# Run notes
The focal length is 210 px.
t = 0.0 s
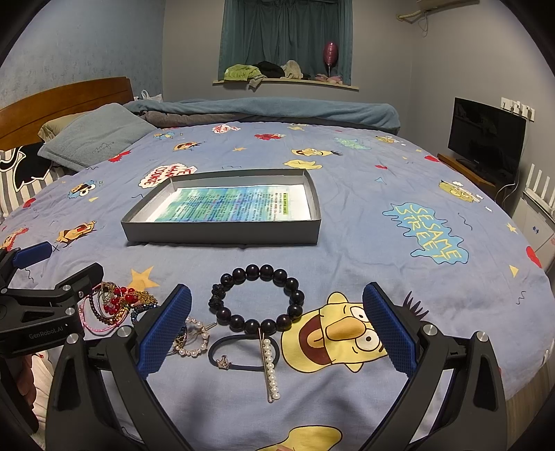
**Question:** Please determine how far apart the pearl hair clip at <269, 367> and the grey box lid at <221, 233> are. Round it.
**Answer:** Approximately 17 cm

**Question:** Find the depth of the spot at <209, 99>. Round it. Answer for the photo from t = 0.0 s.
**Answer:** Approximately 206 cm

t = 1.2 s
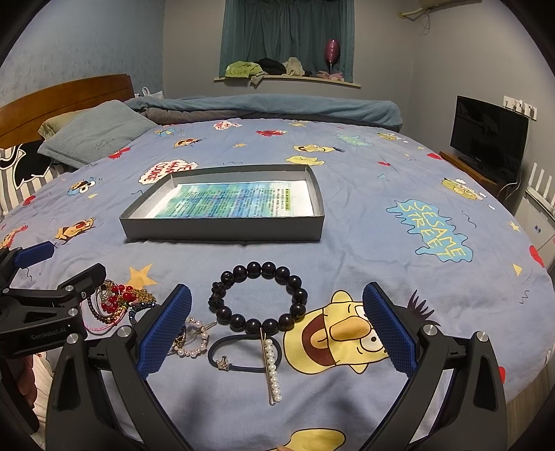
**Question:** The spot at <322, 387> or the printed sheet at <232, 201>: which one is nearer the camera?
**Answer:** The spot at <322, 387>

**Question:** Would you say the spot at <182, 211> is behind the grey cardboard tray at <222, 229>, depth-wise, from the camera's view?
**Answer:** Yes

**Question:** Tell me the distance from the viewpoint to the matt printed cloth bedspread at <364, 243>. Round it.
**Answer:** Approximately 26 cm

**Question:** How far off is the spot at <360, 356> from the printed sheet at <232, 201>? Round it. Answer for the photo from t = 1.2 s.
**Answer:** Approximately 30 cm

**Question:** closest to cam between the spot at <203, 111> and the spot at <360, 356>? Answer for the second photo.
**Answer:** The spot at <360, 356>

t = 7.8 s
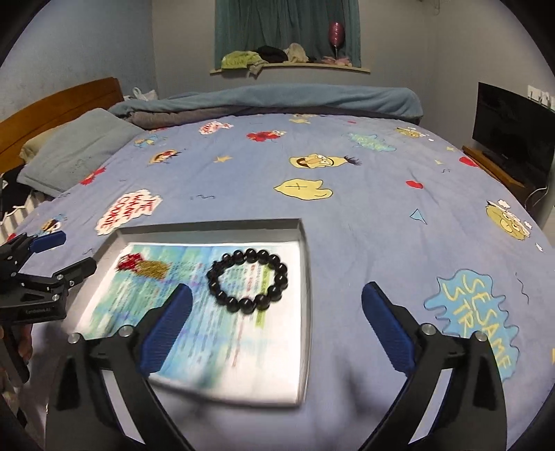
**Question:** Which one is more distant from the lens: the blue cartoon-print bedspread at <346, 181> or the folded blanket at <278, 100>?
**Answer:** The folded blanket

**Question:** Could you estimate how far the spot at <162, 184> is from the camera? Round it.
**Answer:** Approximately 45 cm

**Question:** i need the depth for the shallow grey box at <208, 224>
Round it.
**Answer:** Approximately 26 cm

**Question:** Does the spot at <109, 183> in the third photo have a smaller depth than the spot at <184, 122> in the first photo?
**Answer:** Yes

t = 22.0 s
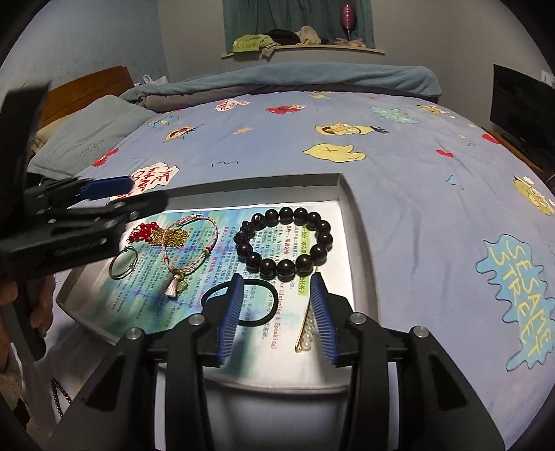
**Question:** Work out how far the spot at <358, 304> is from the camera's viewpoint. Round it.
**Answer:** Approximately 13 cm

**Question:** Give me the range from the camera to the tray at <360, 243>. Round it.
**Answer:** Approximately 15 cm

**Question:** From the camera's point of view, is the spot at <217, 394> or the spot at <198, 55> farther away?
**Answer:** The spot at <198, 55>

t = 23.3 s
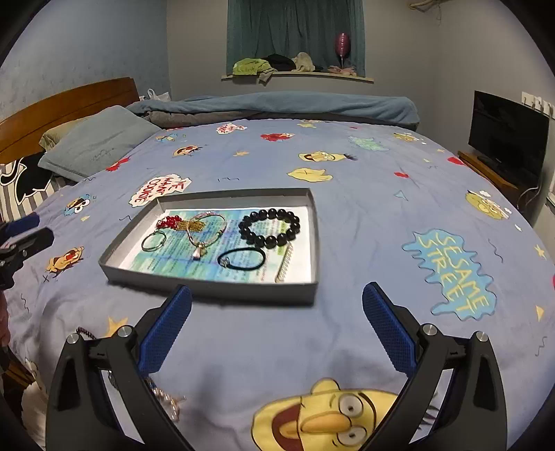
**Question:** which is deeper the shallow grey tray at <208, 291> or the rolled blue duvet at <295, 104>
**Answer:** The rolled blue duvet

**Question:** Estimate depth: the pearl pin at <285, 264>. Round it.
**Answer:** Approximately 25 cm

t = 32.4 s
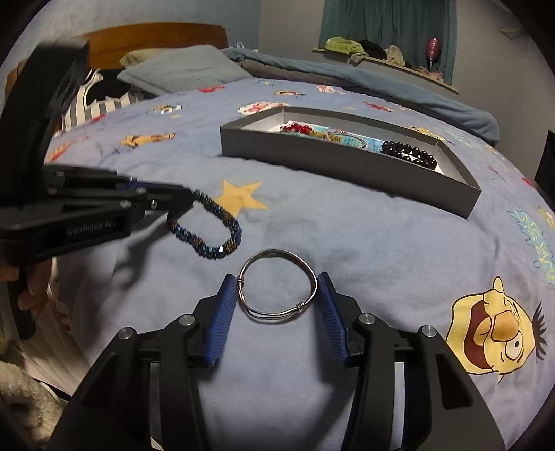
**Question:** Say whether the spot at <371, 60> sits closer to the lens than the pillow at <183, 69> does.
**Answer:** No

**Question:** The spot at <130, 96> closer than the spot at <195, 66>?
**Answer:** Yes

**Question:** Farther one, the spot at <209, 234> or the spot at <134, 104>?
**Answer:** The spot at <134, 104>

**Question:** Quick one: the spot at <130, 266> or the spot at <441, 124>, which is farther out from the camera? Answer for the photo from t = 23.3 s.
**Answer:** The spot at <441, 124>

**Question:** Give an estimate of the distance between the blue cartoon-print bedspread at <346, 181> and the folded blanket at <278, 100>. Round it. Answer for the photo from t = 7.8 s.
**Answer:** Approximately 79 cm

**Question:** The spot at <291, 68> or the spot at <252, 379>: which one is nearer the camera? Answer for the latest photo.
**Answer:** The spot at <252, 379>

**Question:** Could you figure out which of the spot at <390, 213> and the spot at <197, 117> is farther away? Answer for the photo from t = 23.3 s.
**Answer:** The spot at <197, 117>

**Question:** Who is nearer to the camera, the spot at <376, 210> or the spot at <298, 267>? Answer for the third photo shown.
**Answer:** The spot at <298, 267>

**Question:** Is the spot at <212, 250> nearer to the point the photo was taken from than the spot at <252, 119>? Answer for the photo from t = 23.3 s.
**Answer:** Yes

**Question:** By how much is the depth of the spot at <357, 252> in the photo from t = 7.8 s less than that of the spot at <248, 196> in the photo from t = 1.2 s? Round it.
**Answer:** 13 cm

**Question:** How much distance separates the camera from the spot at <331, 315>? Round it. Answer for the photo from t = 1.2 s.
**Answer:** Approximately 18 cm

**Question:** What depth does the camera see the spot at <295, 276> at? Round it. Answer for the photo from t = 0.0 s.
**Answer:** Approximately 23 cm

